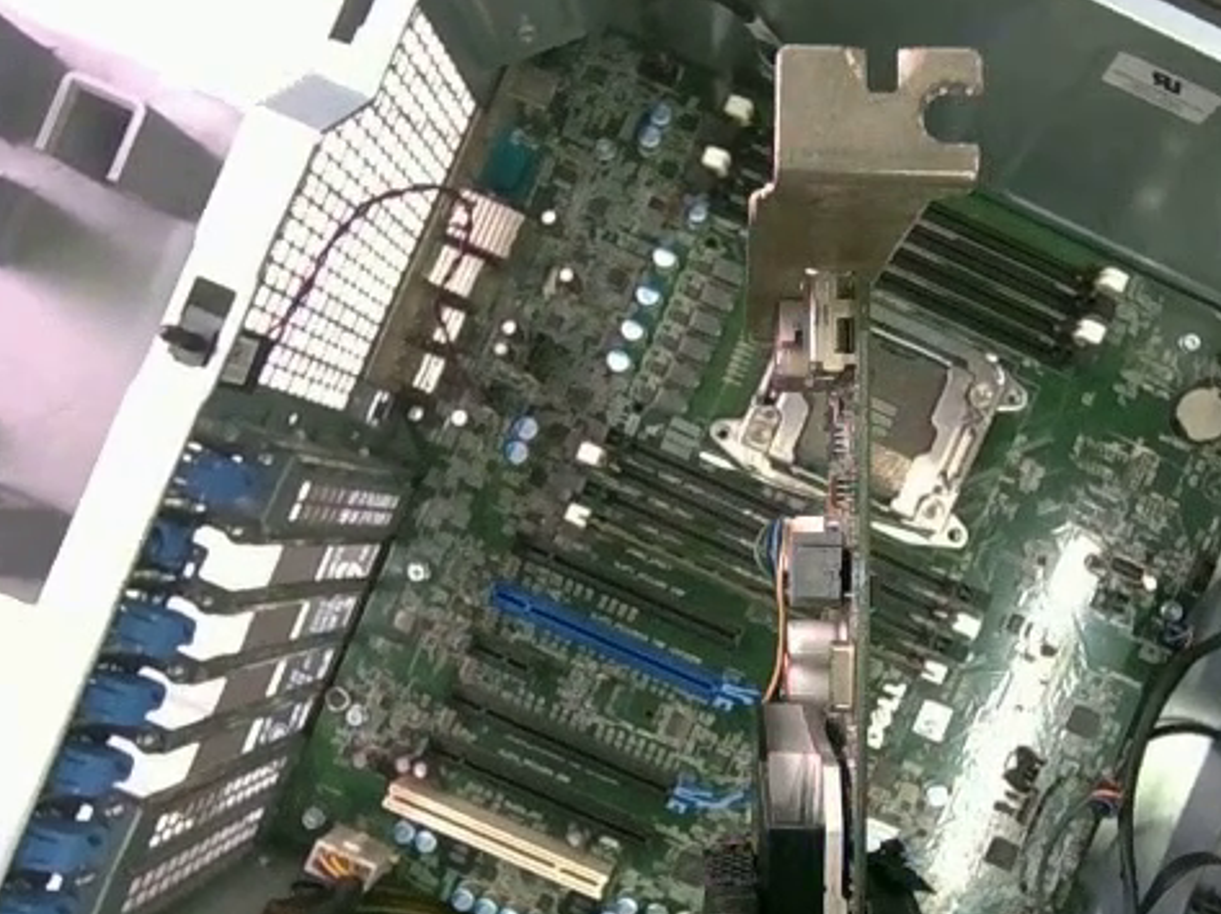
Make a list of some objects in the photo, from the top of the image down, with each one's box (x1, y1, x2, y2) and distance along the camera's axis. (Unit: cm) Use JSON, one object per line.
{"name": "black RAM slot", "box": [922, 204, 1089, 289], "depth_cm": 37.3}
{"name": "black RAM slot", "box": [903, 225, 1092, 312], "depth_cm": 37.4}
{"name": "black RAM slot", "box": [896, 235, 1087, 325], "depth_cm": 37.5}
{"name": "black RAM slot", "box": [878, 269, 1074, 367], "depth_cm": 37.2}
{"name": "black RAM slot", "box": [514, 537, 738, 648], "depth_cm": 37.2}
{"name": "blue PCIe slot", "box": [488, 581, 759, 710], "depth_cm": 37.0}
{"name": "blue PCIe slot", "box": [106, 602, 196, 666], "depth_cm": 25.5}
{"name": "black RAM slot", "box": [452, 684, 671, 798], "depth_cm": 37.8}
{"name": "black RAM slot", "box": [429, 733, 653, 844], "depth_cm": 37.5}
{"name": "blue PCIe slot", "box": [44, 741, 132, 800], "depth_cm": 25.4}
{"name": "white PCI slot", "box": [382, 780, 612, 901], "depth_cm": 36.8}
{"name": "blue PCIe slot", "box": [13, 816, 108, 878], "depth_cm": 25.5}

